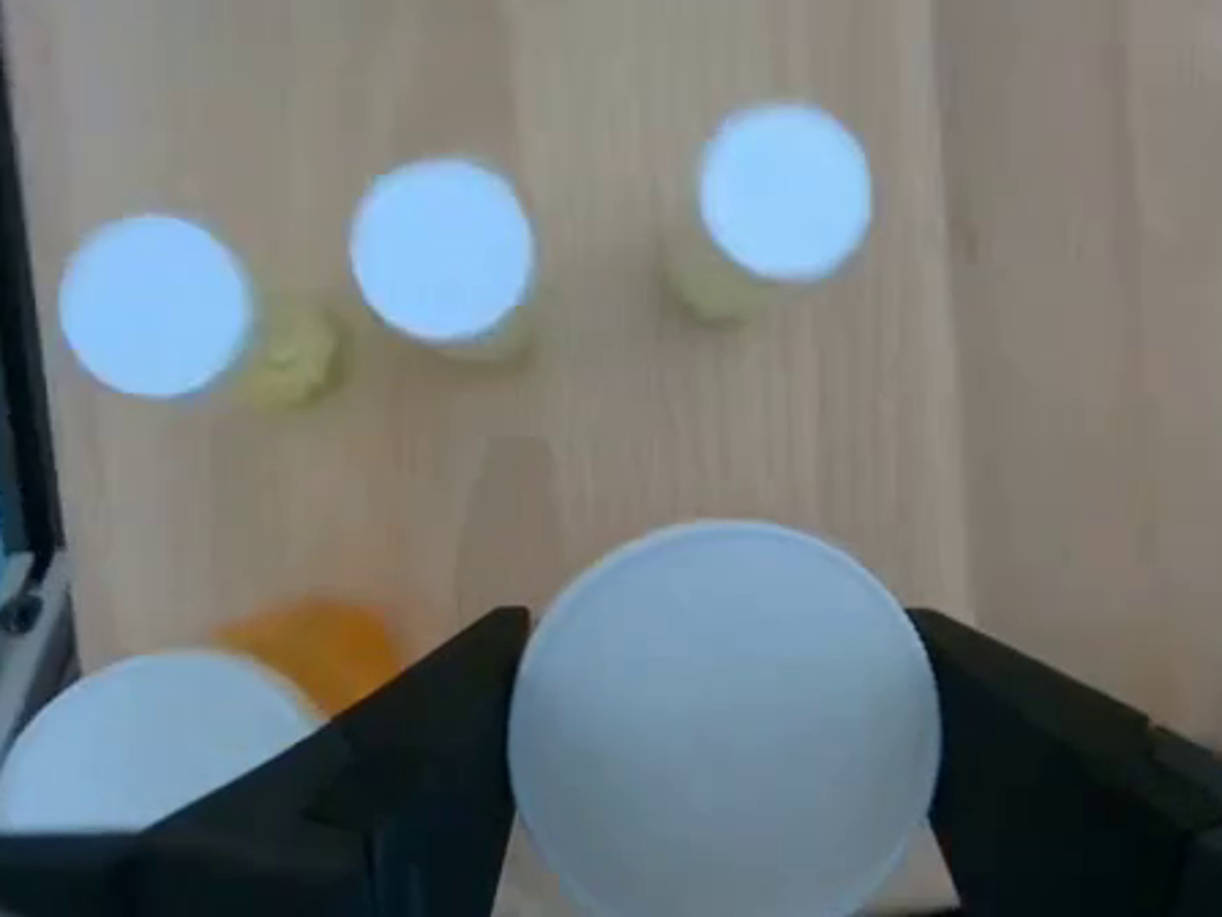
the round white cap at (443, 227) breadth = 3 centimeters
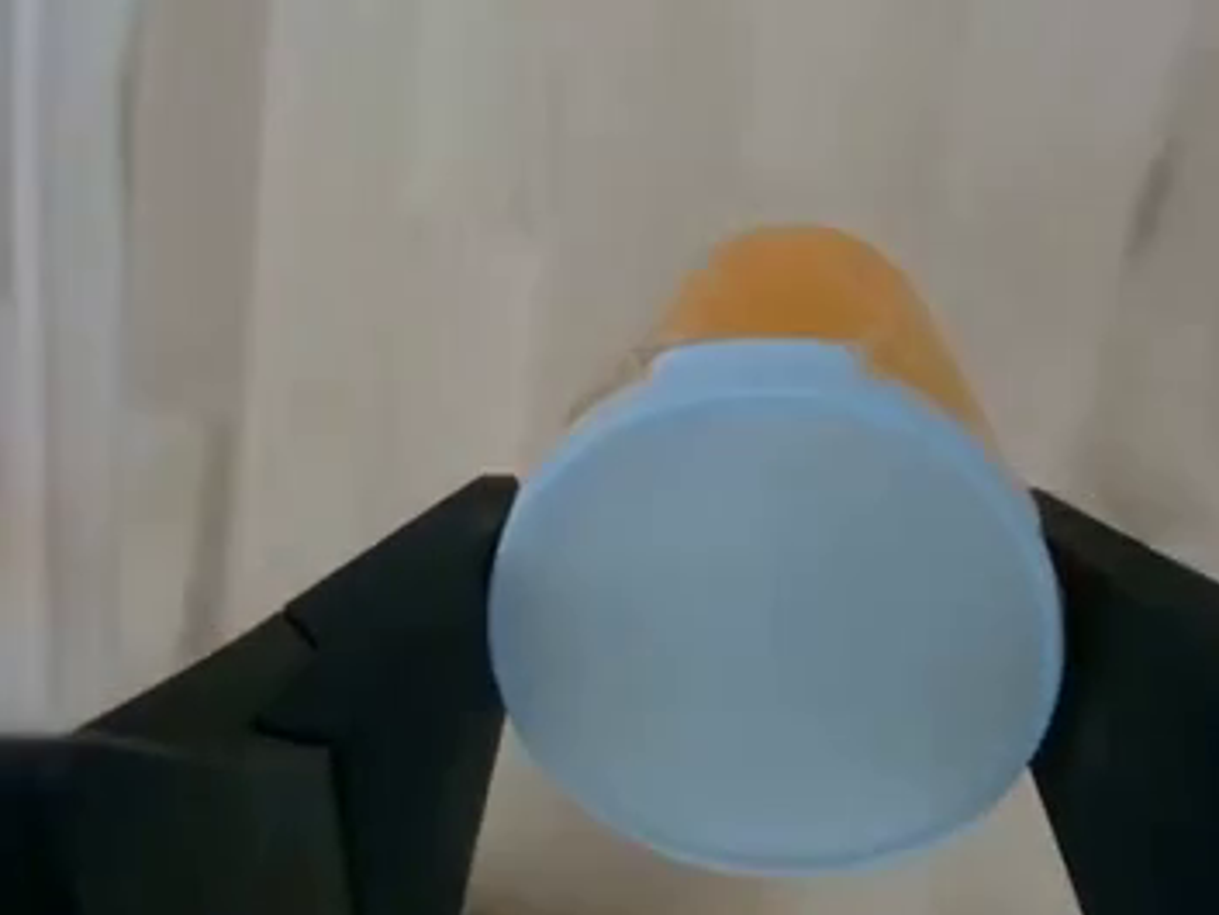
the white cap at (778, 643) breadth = 4 centimeters
